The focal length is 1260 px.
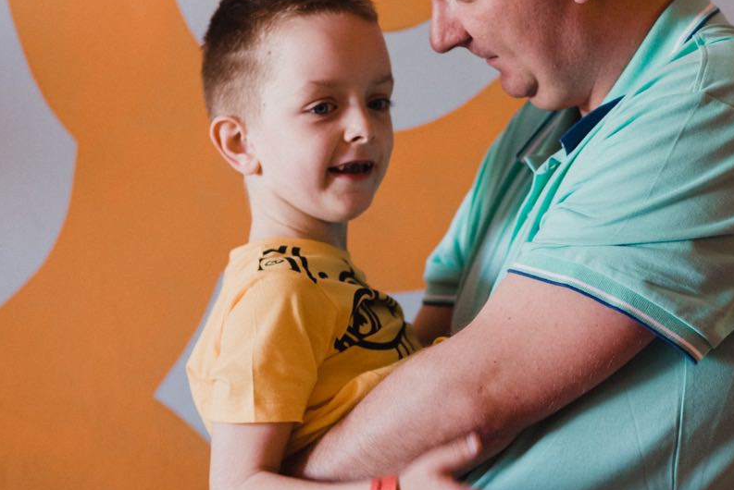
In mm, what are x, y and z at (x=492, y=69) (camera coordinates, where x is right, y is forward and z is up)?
(229, 2292, 317)

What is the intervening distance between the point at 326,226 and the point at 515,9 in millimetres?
387

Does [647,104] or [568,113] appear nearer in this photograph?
[647,104]

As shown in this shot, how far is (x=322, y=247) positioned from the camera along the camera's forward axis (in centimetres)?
163

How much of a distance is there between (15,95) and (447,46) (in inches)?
39.0

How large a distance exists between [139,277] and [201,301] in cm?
12

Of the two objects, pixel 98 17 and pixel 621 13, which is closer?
pixel 621 13

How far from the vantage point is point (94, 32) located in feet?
7.38

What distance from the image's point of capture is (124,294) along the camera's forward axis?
2.25 meters

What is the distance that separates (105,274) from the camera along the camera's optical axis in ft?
7.39

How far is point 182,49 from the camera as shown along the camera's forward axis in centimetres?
225

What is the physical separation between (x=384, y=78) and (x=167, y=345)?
2.69 feet

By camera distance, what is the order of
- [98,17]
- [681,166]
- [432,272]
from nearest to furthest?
[681,166]
[432,272]
[98,17]

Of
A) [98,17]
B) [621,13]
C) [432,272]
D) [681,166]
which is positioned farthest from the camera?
[98,17]

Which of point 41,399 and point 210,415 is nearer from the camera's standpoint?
point 210,415

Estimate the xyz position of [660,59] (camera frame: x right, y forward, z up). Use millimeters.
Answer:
(339, 1449, 214)

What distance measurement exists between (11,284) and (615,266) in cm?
134

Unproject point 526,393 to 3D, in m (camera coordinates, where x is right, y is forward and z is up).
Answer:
(0.16, 1.27, -0.15)

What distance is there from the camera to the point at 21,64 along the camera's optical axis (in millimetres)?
2251

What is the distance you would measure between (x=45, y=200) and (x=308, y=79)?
83 cm

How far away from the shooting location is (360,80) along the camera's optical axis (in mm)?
1614

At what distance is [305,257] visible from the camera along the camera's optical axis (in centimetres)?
158

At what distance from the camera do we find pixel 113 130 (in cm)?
225
